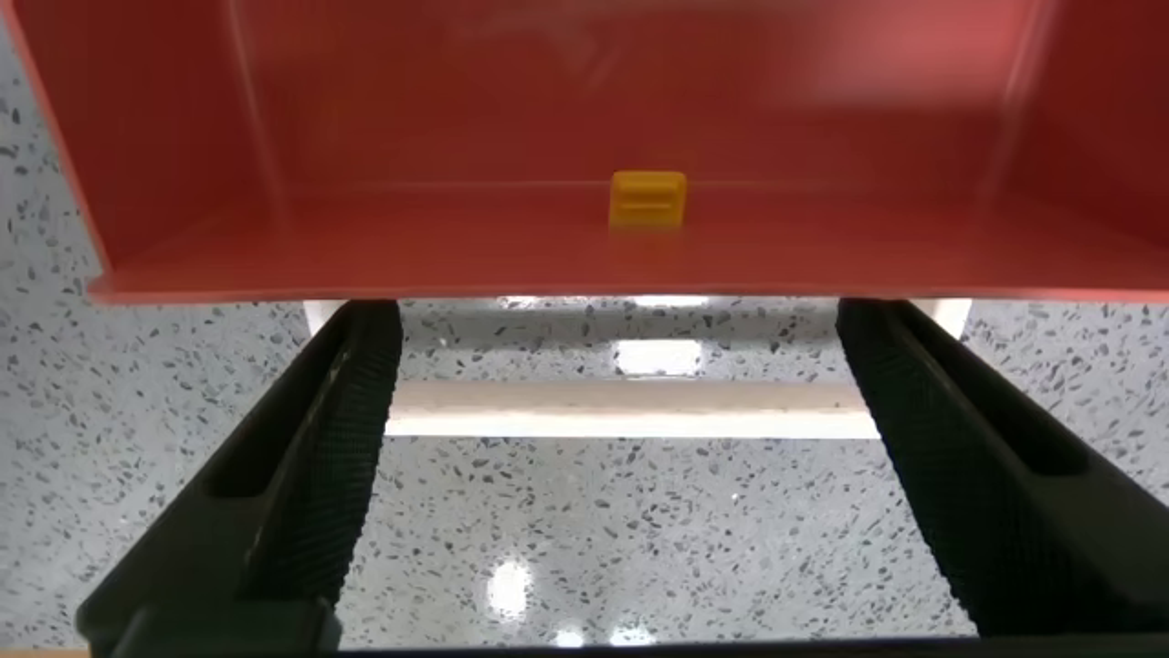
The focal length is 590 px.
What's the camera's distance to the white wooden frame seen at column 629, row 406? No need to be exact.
146 mm

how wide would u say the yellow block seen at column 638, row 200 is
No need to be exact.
15 mm

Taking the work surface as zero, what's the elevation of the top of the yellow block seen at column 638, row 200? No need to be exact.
40 mm

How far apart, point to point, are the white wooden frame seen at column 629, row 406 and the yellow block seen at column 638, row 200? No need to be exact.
53 mm

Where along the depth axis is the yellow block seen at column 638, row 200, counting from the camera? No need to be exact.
117 mm

